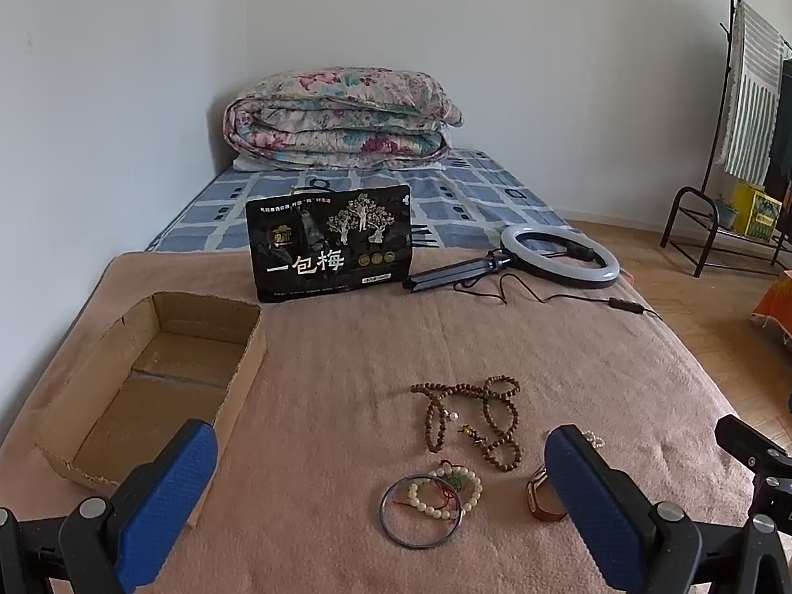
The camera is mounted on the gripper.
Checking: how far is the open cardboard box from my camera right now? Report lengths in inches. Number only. 15.8
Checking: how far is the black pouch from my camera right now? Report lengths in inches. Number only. 21.9
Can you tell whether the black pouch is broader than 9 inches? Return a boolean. false
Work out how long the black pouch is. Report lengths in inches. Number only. 9.3
